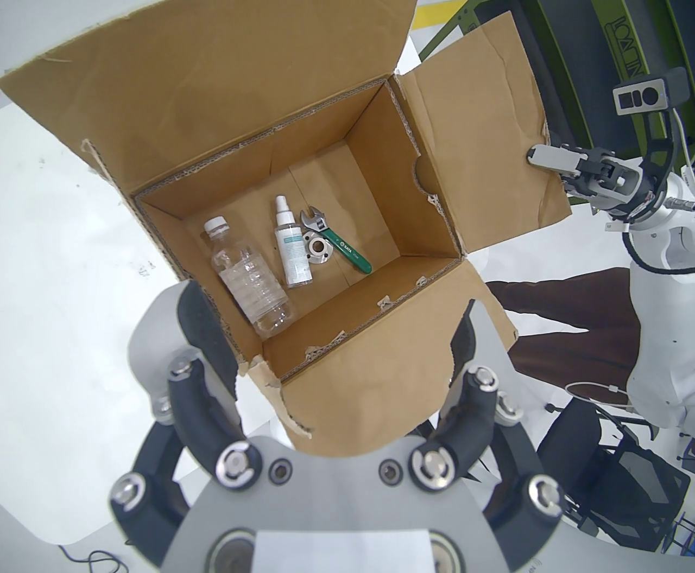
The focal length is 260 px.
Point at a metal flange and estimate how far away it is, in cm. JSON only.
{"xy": [316, 244], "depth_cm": 41.7}
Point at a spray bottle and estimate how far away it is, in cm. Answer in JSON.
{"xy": [290, 247], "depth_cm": 37.9}
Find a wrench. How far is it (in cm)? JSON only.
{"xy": [341, 247], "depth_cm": 42.0}
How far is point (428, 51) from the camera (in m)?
0.843
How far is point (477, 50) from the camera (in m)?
0.246
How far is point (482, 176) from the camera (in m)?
0.294
